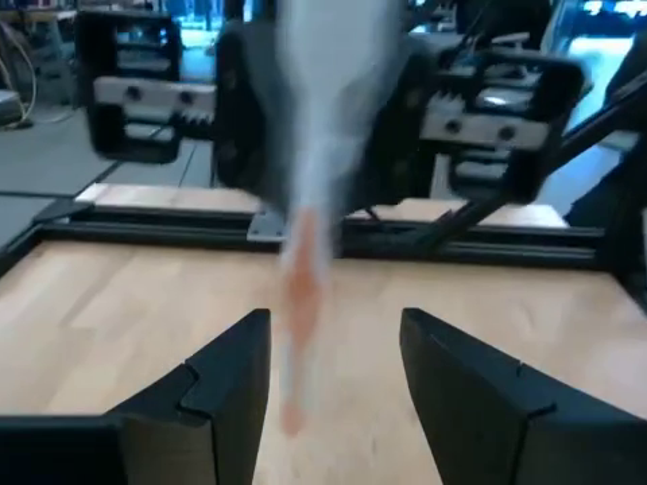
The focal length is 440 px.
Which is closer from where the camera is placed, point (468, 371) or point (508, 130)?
point (468, 371)

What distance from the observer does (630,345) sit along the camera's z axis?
43.6cm

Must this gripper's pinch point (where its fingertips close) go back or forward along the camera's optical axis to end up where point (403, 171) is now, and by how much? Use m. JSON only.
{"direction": "forward", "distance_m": 0.052}

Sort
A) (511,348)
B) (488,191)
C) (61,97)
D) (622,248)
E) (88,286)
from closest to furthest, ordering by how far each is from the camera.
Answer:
(488,191) < (511,348) < (88,286) < (622,248) < (61,97)

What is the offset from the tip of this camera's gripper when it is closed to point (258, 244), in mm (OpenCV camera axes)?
(-85, -17, 431)

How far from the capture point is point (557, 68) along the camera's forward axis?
0.533ft

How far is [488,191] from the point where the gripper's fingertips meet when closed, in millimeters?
107

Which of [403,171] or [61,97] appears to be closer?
[403,171]

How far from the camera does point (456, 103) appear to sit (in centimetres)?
17.1

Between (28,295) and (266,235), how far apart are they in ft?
0.903

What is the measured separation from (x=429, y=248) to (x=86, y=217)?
457 mm

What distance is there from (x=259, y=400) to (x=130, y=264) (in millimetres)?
480

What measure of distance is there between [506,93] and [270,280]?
368 millimetres

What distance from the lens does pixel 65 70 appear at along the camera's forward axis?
3.899 meters

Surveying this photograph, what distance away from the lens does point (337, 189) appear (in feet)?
0.340

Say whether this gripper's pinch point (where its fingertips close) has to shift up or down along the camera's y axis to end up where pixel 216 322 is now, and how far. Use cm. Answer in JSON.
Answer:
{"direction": "down", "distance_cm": 6.1}

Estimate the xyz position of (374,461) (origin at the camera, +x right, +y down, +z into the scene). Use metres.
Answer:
(0.036, 0.160, 0.318)

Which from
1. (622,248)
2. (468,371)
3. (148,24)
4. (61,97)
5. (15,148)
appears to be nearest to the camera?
(468,371)

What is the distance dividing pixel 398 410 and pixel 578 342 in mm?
205

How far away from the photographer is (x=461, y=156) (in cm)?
18.4

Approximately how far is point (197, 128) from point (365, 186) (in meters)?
0.073

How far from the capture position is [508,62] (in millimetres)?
165

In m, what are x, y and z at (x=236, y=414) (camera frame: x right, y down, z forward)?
(-0.014, 0.028, 0.070)

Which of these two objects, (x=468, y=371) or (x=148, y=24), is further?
(x=148, y=24)

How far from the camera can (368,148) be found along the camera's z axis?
157 mm

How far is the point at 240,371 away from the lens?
0.237 feet

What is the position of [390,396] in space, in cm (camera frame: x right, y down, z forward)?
(5.5, 12.9, 36.8)
